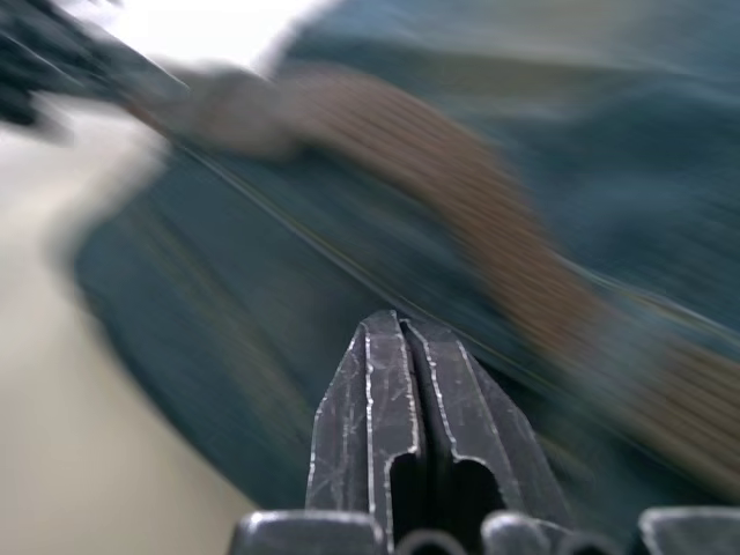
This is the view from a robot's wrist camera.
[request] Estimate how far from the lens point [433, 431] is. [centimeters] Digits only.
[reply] 6.4
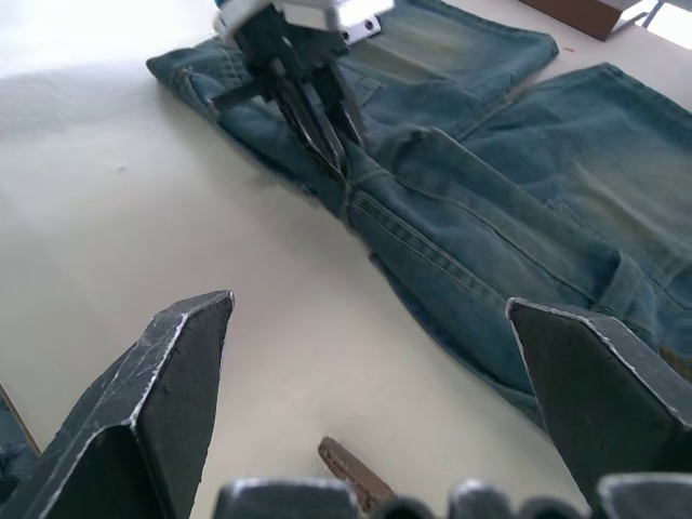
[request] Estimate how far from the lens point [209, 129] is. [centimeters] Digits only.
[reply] 32.0
